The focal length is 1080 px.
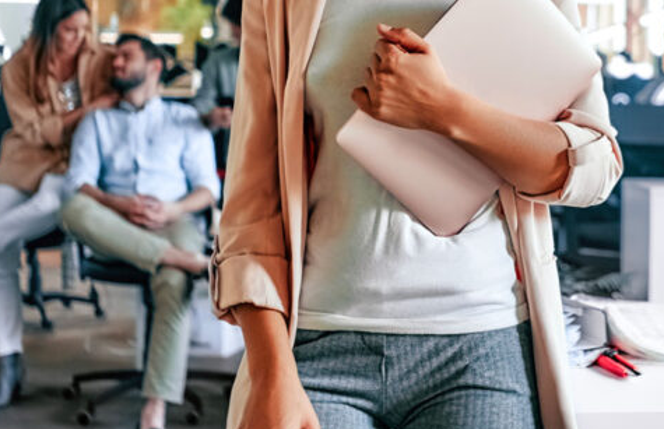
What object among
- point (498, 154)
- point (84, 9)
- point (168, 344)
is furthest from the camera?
point (84, 9)

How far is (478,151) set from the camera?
3.33 feet

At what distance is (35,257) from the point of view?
5093mm

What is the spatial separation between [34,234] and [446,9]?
3448mm

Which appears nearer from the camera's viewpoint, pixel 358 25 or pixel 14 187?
pixel 358 25

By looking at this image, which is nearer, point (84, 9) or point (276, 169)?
point (276, 169)

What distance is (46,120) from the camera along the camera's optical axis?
4.24 metres

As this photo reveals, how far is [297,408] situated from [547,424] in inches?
10.0

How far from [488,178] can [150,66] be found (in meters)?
3.18

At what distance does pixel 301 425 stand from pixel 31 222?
3.41m

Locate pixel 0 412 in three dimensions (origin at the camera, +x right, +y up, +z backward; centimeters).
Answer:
(-115, -69, -405)

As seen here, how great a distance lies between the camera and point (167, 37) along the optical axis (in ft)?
55.7

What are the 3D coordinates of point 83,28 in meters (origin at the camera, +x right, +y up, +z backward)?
(-0.96, 0.73, -4.31)

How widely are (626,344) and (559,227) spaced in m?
3.00

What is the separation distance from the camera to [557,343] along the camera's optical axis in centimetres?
108

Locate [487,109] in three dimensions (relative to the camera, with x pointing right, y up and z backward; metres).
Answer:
(0.15, 0.10, -1.01)

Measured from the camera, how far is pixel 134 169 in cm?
403

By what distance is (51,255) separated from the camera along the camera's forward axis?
27.0 ft

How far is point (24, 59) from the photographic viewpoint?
4312mm

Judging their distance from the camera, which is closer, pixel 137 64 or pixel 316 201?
pixel 316 201

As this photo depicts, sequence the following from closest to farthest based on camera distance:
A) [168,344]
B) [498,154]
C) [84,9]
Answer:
[498,154]
[168,344]
[84,9]

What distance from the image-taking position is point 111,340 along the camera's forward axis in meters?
5.16

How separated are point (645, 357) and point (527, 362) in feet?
1.64
